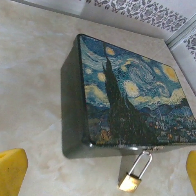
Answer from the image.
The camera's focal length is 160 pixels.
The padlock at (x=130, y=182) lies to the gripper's right.
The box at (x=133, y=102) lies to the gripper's right.
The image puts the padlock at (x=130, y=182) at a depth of 252mm.
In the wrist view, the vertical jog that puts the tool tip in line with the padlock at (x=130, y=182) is 156mm down.
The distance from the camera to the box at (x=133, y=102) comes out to 241mm.
